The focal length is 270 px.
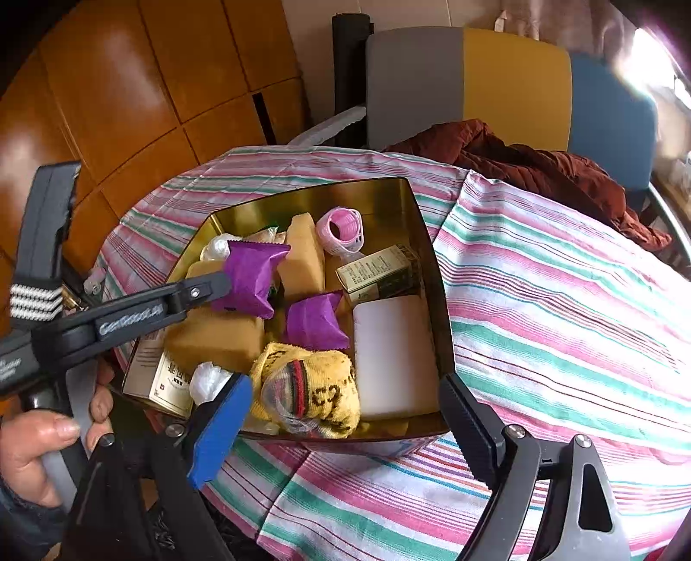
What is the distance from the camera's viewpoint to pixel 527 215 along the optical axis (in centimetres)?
29.2

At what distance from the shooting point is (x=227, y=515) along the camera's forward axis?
149 millimetres

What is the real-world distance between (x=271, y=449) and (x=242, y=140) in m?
1.194

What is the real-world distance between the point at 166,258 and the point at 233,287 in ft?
1.015

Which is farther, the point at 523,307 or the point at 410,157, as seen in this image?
the point at 410,157

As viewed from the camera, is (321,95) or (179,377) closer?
(179,377)

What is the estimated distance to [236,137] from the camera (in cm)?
92.0

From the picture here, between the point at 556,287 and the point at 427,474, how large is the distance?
230 millimetres

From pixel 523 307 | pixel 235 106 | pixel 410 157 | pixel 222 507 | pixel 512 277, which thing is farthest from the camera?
pixel 235 106

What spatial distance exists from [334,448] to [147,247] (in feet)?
1.751

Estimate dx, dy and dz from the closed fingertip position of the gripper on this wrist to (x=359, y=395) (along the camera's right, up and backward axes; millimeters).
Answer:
(9, -25, -38)

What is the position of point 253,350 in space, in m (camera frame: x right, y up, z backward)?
(-0.067, -0.036, -0.186)

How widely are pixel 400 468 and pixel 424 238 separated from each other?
0.605 ft

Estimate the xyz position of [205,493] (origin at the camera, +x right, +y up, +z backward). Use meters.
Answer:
(-0.120, -0.166, -0.162)

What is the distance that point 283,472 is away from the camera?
0.537 ft

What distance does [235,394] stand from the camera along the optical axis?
0.317 ft

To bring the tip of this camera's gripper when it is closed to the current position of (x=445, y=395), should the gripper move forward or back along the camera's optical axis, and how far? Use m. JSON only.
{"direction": "back", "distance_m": 0.028}

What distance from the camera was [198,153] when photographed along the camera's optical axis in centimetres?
80.1

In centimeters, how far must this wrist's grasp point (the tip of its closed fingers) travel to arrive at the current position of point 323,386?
2.2

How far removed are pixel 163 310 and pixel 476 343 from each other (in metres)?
0.221

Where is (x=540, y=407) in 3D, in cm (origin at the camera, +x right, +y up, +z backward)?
(15.6, -8.3, -15.6)

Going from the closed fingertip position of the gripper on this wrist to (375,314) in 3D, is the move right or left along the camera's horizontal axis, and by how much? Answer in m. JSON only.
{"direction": "right", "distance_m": 0.024}

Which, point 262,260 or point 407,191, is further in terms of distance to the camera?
point 407,191

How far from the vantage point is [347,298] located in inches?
8.98

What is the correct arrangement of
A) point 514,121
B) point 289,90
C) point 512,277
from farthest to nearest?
1. point 289,90
2. point 514,121
3. point 512,277

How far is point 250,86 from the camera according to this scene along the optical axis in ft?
2.733

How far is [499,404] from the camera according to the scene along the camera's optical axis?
0.166 m
